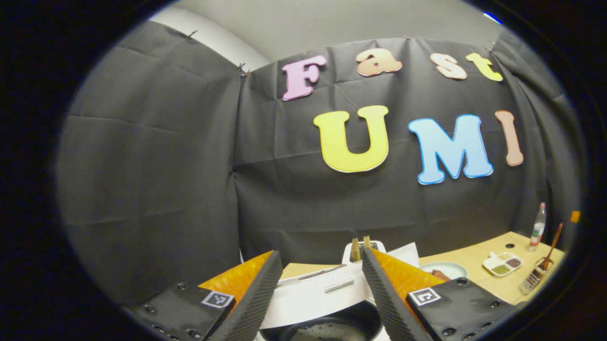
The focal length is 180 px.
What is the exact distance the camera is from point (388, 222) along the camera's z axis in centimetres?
64.9

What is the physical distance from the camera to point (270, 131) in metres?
0.904

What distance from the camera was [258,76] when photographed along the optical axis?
3.356 feet

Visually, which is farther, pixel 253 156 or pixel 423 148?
pixel 253 156

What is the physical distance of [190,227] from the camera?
25.29 inches

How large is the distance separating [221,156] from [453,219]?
1.178m

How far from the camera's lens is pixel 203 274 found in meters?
0.600

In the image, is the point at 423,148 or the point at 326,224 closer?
the point at 423,148

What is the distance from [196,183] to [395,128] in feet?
3.060

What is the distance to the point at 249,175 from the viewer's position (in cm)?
91.2

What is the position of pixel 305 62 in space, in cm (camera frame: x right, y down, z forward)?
(-0.4, -74.8, 89.6)

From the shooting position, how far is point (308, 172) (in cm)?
79.2

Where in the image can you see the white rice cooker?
(323, 330)

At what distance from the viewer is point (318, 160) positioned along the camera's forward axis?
0.779 metres

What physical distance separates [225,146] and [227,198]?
0.327m

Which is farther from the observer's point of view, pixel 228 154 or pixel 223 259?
pixel 228 154

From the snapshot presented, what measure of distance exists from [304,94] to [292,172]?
484 millimetres

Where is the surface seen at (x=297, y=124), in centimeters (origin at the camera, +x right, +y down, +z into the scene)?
(-3.4, -25.7, 85.2)
